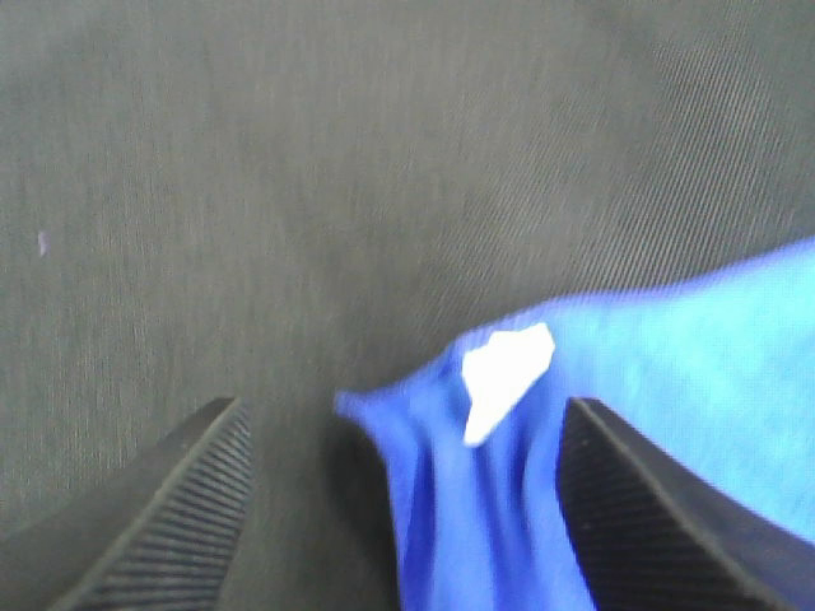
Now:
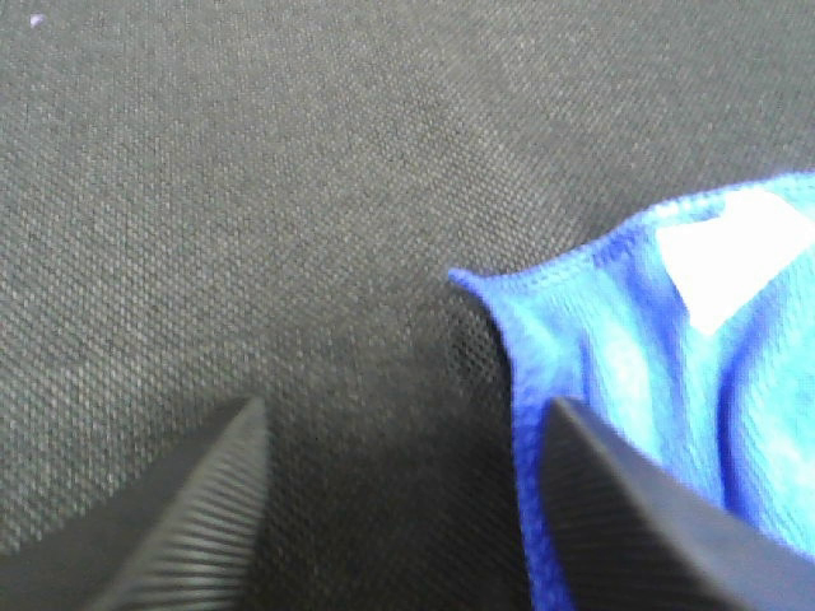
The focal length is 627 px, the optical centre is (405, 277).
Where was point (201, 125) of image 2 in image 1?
[178, 289]
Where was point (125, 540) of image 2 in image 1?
on the gripper
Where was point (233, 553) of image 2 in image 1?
on the gripper
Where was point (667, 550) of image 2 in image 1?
on the gripper
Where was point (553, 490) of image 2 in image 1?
on the gripper
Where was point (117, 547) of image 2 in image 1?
on the gripper
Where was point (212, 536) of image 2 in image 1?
on the gripper
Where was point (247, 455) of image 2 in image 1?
on the gripper
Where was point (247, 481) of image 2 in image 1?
on the gripper
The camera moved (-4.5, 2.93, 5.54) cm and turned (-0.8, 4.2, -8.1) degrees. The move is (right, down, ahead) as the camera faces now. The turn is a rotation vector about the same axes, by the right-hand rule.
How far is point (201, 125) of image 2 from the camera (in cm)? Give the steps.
Same point in image 1: (178, 289)
Lens distortion: small
With the camera's turn undone = (178, 289) rotated by (0.8, -4.2, 8.1) degrees = (126, 244)
Parallax in y = 244 − 125 = 119 px
Pixels from centre = 244 − 277 = -33 px
Depth = (focal length × move down − pixels from centre × move ahead) ÷ parallax = (627 × 2.93 − (-33) × 5.54) ÷ 119 = (1837.11 − (-182.82)) ÷ 119 = 2019.93 ÷ 119 = 17.0 cm
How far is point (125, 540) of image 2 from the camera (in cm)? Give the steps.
Same point in image 1: it moves with the camera, so can't triangulate
Estimated depth ≈ 7.1 cm
